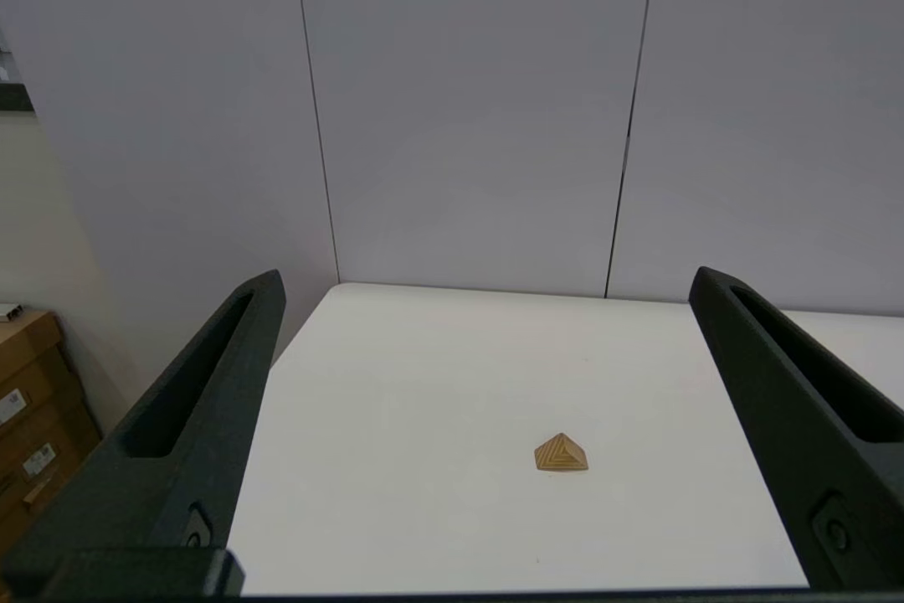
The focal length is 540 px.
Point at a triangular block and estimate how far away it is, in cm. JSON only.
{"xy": [561, 455], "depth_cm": 49.2}
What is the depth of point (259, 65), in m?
0.675
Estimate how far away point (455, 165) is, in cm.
70.4
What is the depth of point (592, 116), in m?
0.645
